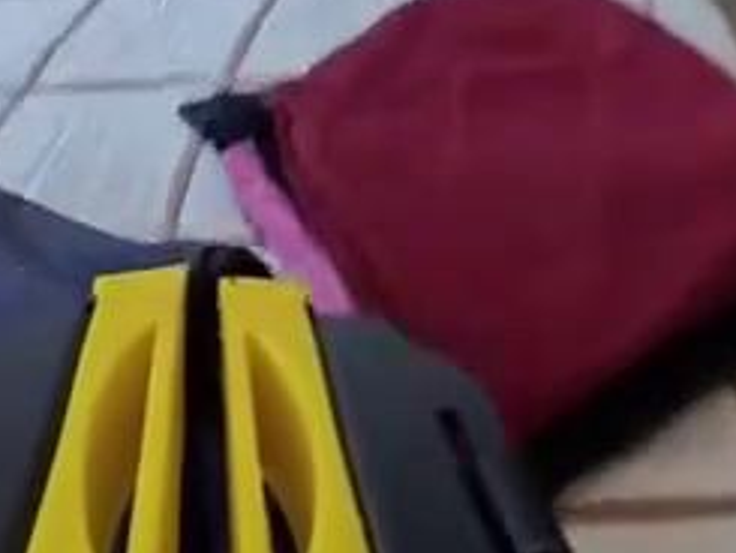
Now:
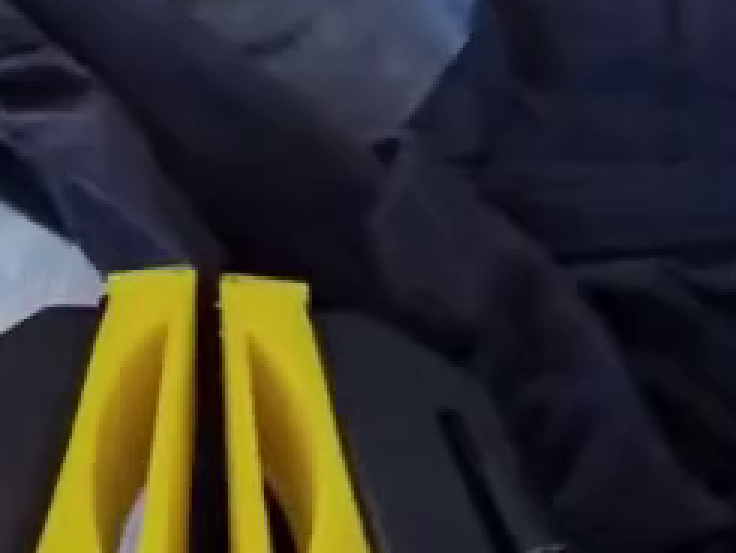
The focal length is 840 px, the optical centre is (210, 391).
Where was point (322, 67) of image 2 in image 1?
out of view
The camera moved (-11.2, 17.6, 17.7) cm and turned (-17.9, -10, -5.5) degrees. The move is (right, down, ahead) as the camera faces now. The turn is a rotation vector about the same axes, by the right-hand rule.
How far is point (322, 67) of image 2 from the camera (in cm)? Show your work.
In image 1: out of view, so can't triangulate
Estimated depth ≈ 25.1 cm
